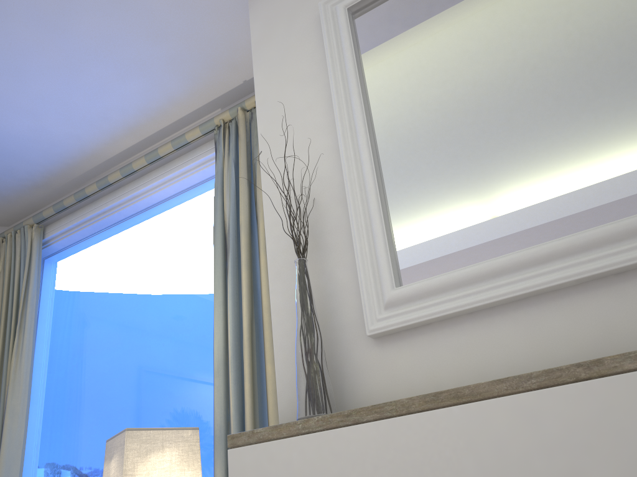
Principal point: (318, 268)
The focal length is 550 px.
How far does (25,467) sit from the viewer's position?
7.66 ft

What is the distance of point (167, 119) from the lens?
2254 millimetres

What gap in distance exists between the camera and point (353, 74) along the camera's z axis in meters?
1.32

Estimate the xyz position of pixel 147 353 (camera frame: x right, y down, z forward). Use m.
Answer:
(-0.67, 0.33, 2.15)

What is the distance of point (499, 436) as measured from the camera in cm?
85

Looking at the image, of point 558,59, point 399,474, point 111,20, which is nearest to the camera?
point 399,474

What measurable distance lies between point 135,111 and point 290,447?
165cm

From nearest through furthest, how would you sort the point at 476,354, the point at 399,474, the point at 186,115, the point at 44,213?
the point at 399,474 → the point at 476,354 → the point at 186,115 → the point at 44,213

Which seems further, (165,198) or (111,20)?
(165,198)

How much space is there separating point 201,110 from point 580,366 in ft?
6.00

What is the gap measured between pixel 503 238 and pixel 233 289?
0.98m

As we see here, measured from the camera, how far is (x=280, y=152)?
1.43 meters

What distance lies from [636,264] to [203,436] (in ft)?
4.79

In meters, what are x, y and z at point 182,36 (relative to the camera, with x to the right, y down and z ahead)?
(-0.46, -0.79, 1.88)

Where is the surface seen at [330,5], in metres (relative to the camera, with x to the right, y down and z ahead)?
(0.03, -0.69, 1.46)

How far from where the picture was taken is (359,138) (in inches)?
49.5

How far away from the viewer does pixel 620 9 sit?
3.45ft

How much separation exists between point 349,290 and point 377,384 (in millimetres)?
214

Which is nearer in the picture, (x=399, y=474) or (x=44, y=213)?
(x=399, y=474)

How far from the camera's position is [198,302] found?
6.84 feet

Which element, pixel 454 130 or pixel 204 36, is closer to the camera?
pixel 454 130

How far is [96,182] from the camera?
2.41m

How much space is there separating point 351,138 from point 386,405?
2.07 feet
